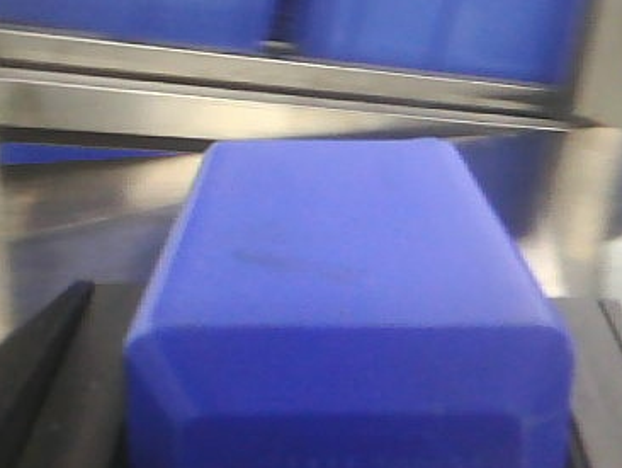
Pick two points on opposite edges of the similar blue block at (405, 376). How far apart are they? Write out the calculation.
True size ≈ 4.1 cm
Endpoints: (128, 376), (570, 376)
Apparent size = 570 - 128 = 442 px
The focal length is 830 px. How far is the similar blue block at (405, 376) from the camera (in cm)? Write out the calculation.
Distance = focal length * true size / apparent size = 830 * 4.1 / 442 = 7.7 cm
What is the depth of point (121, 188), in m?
0.655
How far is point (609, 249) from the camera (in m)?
0.620
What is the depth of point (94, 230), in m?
0.586
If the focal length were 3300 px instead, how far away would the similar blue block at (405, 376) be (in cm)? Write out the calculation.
Distance = focal length * true size / apparent size = 3300 * 4.1 / 442 = 30.6 cm
